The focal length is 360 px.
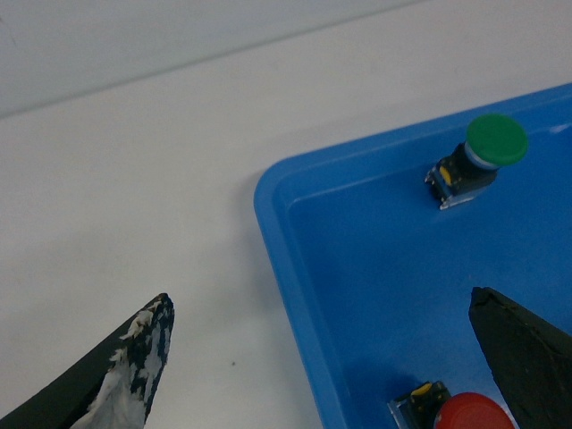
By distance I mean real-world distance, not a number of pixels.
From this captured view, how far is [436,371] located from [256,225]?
16.4cm

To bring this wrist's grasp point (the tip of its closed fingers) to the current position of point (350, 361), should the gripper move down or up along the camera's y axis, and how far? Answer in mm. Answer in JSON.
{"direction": "down", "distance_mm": 70}

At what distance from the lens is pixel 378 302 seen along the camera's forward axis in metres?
0.259

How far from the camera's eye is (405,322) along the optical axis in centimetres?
25.5

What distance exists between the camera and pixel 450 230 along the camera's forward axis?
0.282 metres

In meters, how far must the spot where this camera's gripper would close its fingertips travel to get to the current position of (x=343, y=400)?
0.151

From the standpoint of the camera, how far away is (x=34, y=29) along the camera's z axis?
0.961ft

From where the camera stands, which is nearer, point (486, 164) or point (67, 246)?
point (486, 164)

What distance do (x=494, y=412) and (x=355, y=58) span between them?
0.313m

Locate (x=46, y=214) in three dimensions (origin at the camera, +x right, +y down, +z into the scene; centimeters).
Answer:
(-19.6, -0.8, 28.0)

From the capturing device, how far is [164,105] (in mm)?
324

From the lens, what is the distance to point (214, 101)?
1.072 ft

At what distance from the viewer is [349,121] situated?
0.320 m

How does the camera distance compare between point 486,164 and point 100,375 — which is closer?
point 100,375

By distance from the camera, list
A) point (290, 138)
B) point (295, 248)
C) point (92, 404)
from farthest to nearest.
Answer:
1. point (290, 138)
2. point (295, 248)
3. point (92, 404)

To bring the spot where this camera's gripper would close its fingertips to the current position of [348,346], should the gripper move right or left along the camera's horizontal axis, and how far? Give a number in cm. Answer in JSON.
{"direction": "right", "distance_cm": 2.7}

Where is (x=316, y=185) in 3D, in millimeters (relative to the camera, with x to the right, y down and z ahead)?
(16, -31, 281)

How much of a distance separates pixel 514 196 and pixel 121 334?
1.023 feet

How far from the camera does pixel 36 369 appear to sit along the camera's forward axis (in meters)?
0.239

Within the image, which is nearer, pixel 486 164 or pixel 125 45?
pixel 486 164

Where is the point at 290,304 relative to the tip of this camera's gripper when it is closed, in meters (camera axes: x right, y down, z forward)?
(-0.012, 0.028, 0.127)

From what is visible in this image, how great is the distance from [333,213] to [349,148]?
51 millimetres

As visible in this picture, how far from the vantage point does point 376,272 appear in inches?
10.51

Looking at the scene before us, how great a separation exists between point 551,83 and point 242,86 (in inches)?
11.76

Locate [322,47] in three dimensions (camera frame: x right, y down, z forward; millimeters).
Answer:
(26, -176, 355)

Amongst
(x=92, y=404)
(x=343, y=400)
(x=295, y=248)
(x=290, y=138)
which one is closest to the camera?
(x=92, y=404)

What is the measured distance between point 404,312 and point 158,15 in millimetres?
327
